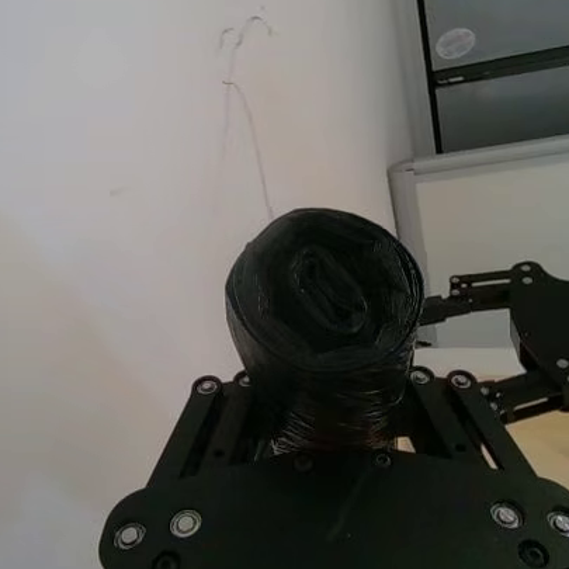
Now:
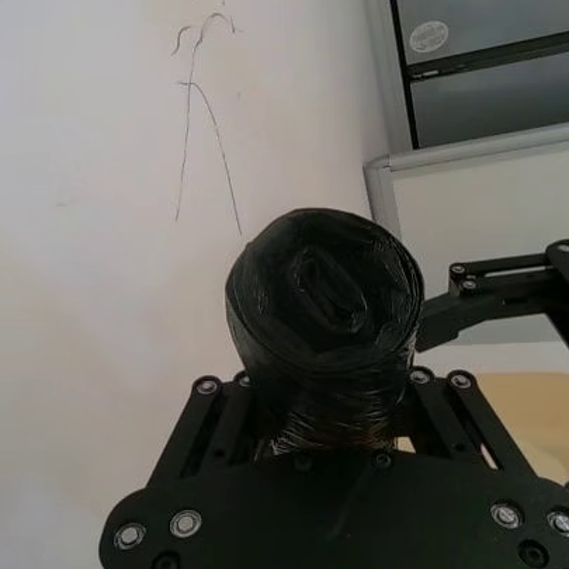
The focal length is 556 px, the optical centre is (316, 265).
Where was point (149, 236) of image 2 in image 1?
[190, 226]
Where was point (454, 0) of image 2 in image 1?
[480, 8]
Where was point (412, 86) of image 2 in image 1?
[437, 92]
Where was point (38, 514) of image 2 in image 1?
[88, 477]
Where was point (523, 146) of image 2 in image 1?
[545, 154]
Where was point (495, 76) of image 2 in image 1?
[519, 84]
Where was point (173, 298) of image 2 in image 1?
[209, 286]
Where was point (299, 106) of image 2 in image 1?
[328, 108]
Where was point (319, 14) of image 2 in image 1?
[349, 19]
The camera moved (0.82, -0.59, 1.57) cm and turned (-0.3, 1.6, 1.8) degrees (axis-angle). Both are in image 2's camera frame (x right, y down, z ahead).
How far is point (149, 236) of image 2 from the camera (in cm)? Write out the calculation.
Match in image 1: (190, 226)
Lens distortion: small
Without the rotation = (190, 226) rotated by (0.3, -1.6, -1.8) degrees = (172, 227)
Disparity in x = 172 - 149 = 23 px
Pixels from centre = 172 - 316 = -144 px
Depth = (focal length × move right - pixels from centre × move ahead) / disparity = (556 × 0.82 - (-144) × 1.57) / 23 = (455.92 - (-226.08)) / 23 = 682 / 23 = 29.7 cm
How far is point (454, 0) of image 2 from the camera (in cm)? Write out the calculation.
Match in image 1: (480, 8)
Lens distortion: small
Without the rotation = (480, 8) rotated by (0.3, -1.6, -1.8) degrees = (456, 2)
Disparity in x = 456 - 454 = 2 px, too small to triangulate
Estimated depth ≈ 109.6 cm
